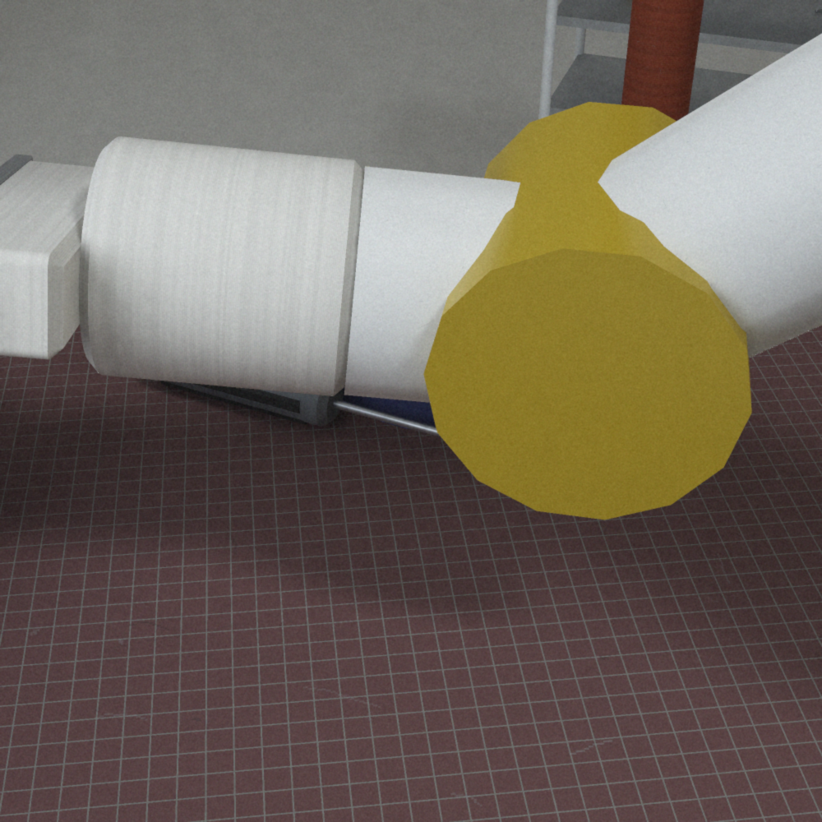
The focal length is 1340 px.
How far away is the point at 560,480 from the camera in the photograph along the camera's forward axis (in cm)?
36.7

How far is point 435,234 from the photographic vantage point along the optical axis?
1.158ft

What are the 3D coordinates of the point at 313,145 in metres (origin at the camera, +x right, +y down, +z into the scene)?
(-0.205, -0.561, 2.823)

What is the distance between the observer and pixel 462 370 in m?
0.35

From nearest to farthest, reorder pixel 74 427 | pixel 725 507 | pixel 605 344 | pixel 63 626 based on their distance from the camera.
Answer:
1. pixel 605 344
2. pixel 63 626
3. pixel 725 507
4. pixel 74 427

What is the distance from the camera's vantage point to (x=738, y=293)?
330 millimetres

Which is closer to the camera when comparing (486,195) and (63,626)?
(486,195)

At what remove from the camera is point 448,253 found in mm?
352

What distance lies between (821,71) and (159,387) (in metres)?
0.31

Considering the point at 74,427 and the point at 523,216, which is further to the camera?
the point at 74,427

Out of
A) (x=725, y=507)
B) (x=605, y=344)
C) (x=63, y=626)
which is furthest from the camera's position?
(x=725, y=507)

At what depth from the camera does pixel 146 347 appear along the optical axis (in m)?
0.36

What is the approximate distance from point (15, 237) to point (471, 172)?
2437 millimetres

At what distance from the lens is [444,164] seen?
9.026 feet

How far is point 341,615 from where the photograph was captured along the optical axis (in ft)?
1.43

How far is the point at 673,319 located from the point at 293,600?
6.83 inches

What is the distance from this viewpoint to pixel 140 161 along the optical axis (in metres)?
0.35

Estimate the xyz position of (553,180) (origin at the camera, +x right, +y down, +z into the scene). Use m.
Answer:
(0.039, -0.062, 0.362)

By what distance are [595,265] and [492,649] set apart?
0.15 m

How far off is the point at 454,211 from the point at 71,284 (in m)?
0.10

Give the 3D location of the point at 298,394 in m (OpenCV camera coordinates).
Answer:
(-0.043, -0.006, 0.509)

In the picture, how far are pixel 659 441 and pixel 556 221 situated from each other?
2.54 inches
